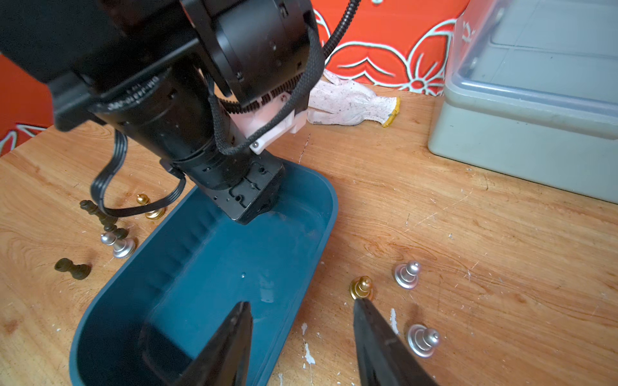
In terms of horizontal position, does the silver pawn located at column 406, row 271 sit left of the gripper?
Options: Yes | No
-> No
hand left of the small metal fitting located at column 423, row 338?
Options: No | Yes
-> Yes
which way from the gold pawn located at column 361, row 286 is the gripper in the image, left or right?
Options: right | left
-> left
